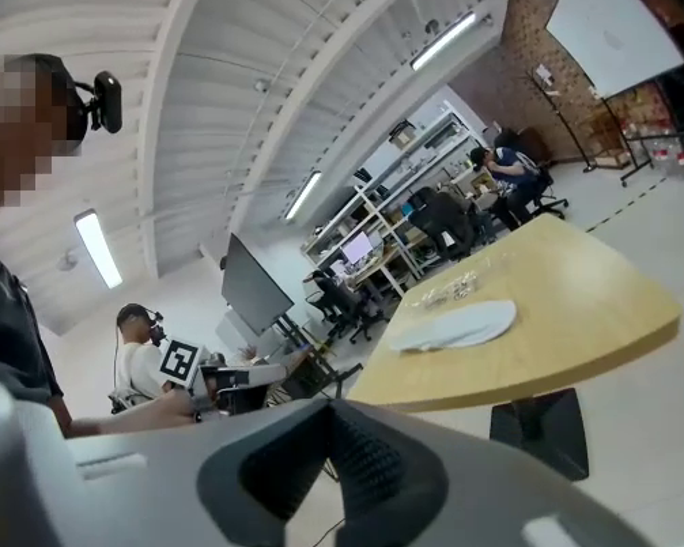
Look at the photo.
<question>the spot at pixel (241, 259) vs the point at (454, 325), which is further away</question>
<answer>Between the point at (454, 325) and the spot at pixel (241, 259), the one that lies farther from the camera is the spot at pixel (241, 259).</answer>
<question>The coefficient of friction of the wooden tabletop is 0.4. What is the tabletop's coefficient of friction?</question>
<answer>The tabletop's coefficient of friction is 0.4.</answer>
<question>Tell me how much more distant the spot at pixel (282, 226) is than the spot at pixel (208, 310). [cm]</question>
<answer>The camera's distance to the spot at pixel (282, 226) is greater than its distance to the spot at pixel (208, 310) by 192 cm.</answer>
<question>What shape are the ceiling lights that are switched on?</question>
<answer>Long, thin rectangles</answer>
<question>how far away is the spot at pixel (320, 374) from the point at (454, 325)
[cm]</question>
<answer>The distance of the point at (454, 325) from the spot at pixel (320, 374) is about 220 cm.</answer>
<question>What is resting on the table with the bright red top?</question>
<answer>The tabletop is actually a light yellowish wood colour, and a flat white item and some small clear items are resting on it.</answer>
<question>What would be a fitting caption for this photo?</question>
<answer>A tilted wrist-camera view of a busy workshop with people, desks, shelves and a wooden table.</answer>
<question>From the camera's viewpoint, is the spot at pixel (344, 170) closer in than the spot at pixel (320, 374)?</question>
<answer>no</answer>
